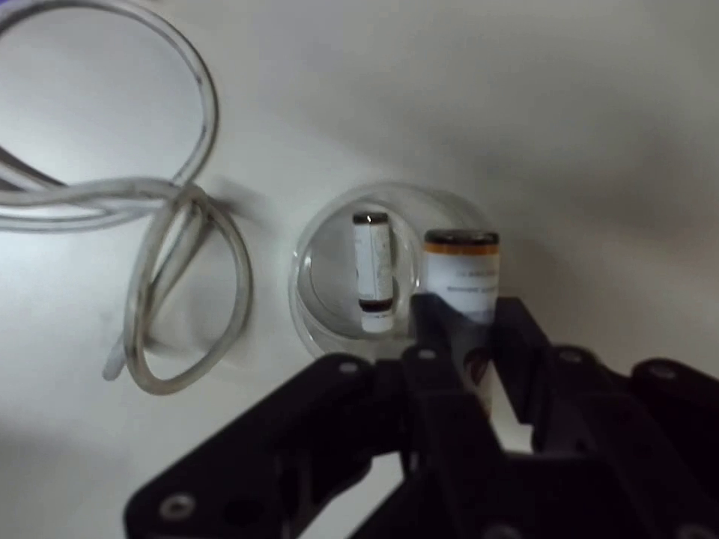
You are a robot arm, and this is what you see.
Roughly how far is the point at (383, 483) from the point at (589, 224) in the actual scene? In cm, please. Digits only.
25.7
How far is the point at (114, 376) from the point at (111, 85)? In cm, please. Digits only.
17.7
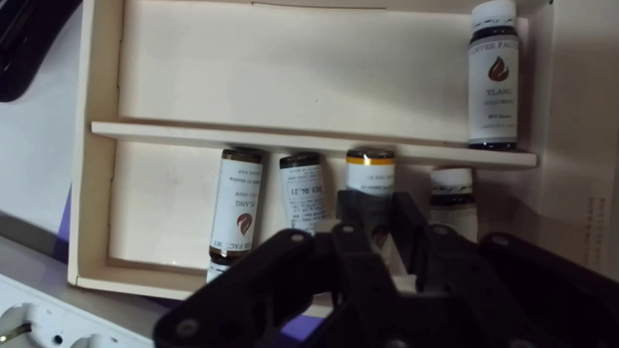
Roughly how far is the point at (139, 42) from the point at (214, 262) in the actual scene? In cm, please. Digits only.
14.2
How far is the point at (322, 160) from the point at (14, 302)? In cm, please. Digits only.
18.5
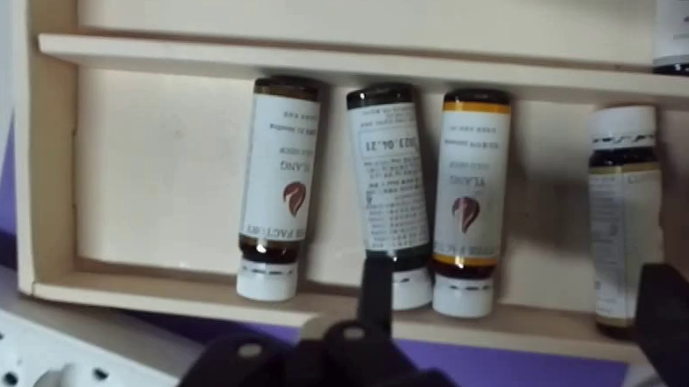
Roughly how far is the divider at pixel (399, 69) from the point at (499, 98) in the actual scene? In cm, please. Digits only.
3.7
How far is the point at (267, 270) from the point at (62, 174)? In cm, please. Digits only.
8.9
